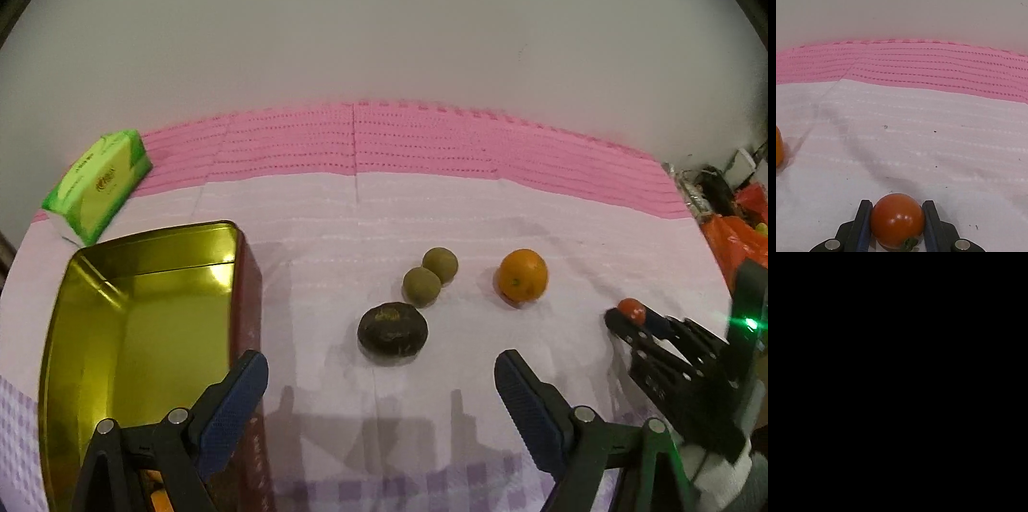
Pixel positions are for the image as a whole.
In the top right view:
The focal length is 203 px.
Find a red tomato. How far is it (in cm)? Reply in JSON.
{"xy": [897, 219], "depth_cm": 9.8}
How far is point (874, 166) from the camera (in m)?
0.150
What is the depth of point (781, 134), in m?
0.179
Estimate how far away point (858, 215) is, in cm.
10.3
